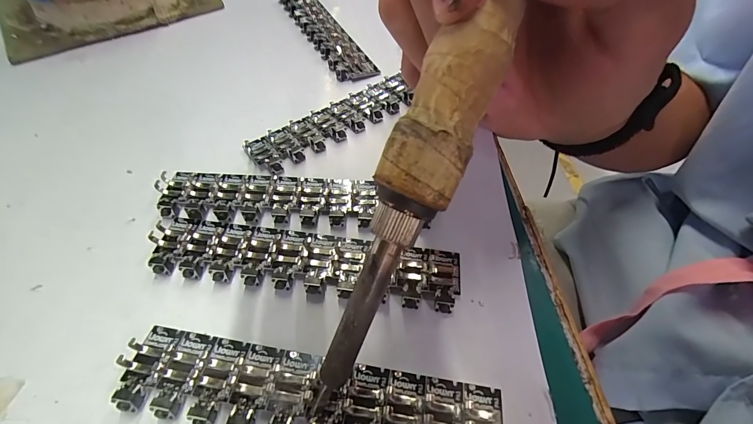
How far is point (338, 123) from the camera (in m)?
0.169
